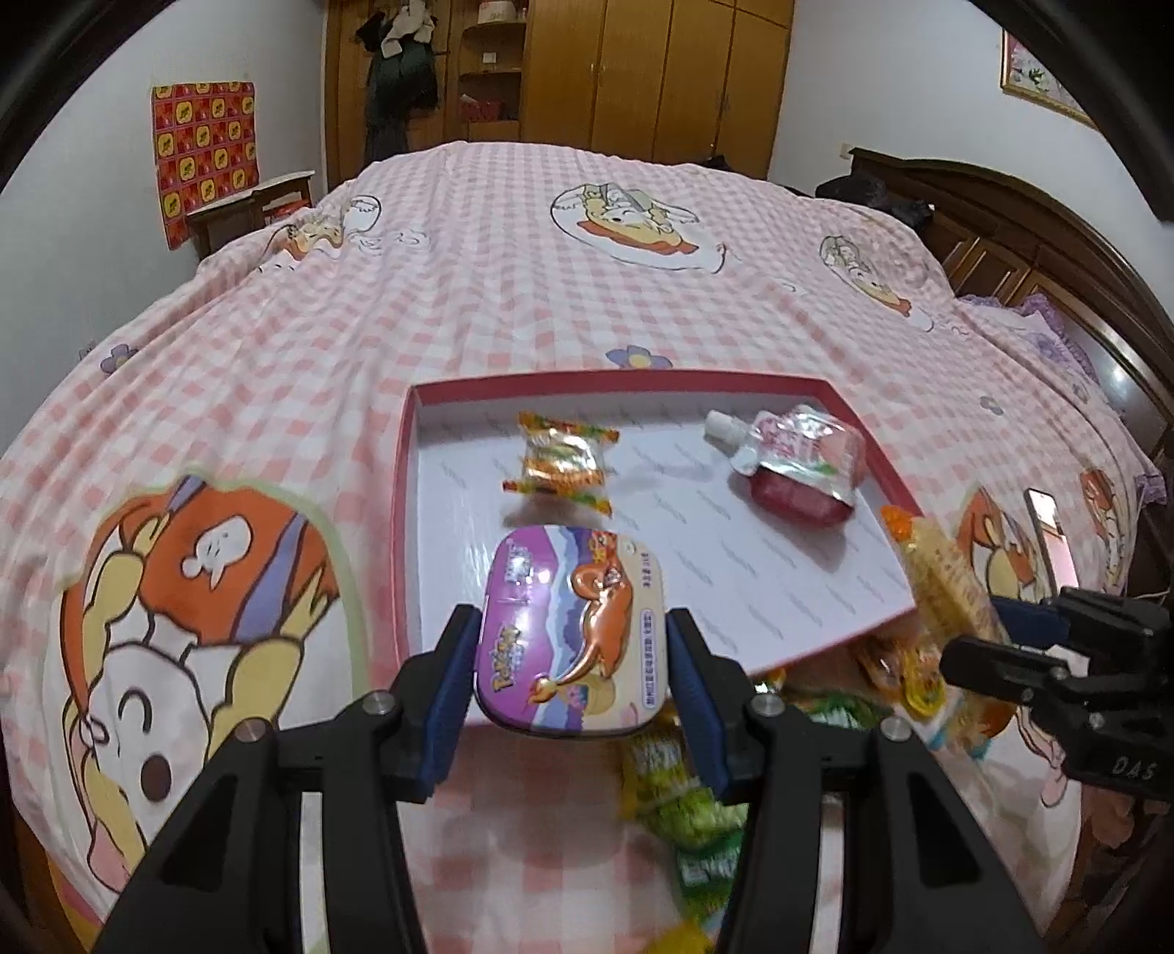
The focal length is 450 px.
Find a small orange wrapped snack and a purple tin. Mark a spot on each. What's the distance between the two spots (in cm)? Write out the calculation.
Small orange wrapped snack: pixel (560, 459), depth: about 21.1 cm
Purple tin: pixel (571, 622), depth: about 10.8 cm
Difference across the image: about 5.0 cm
Depth difference = 21.1 - 10.8 = 10.3 cm
Total distance = sqrt(difference across the image^2 + depth difference^2) = sqrt(5.0^2 + 10.3^2) = 11.4 cm
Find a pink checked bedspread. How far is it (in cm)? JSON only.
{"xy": [512, 293], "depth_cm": 38.8}
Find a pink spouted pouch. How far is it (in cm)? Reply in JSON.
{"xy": [797, 463], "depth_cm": 21.7}
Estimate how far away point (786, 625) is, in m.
0.196
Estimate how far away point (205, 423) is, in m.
0.219
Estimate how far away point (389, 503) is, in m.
0.209
